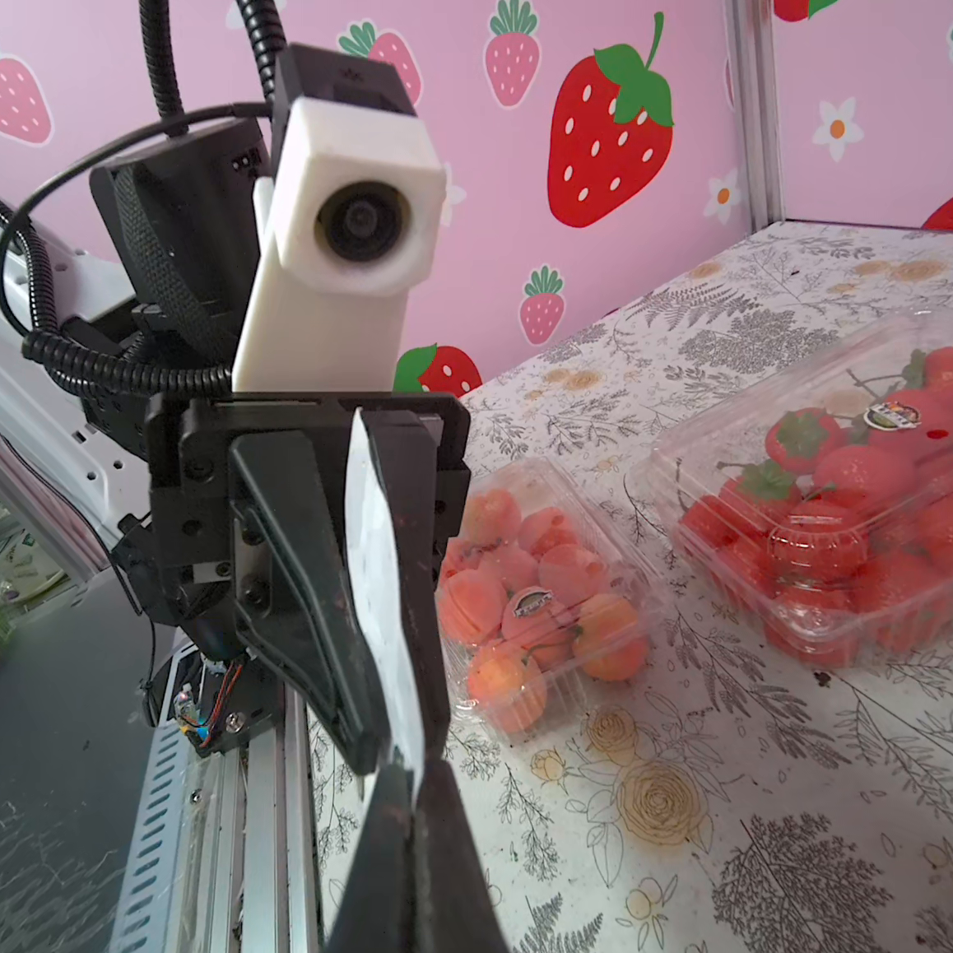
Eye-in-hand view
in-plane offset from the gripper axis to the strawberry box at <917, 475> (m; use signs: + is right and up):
0.250, -0.031
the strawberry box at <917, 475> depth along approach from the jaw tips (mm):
187
